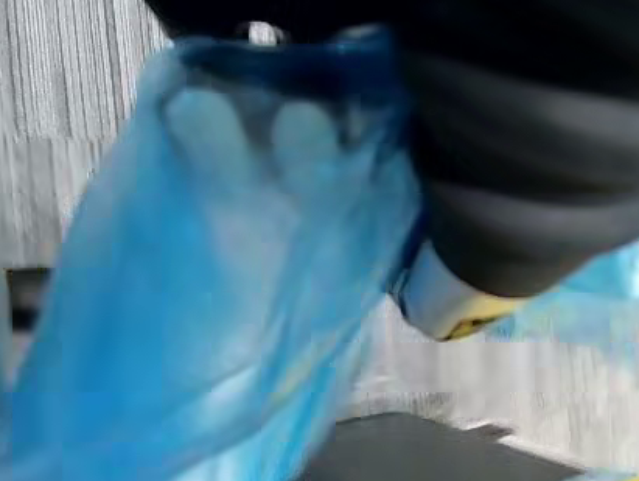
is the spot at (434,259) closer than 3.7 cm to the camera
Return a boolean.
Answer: false
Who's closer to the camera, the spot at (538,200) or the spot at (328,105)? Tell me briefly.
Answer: Going with the spot at (538,200).
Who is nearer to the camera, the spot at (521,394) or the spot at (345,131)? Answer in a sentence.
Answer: The spot at (345,131) is closer to the camera.
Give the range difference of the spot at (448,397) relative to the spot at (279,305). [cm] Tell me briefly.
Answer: Roughly 60.0 cm.
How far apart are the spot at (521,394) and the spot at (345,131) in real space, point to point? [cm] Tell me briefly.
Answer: 81.3 cm
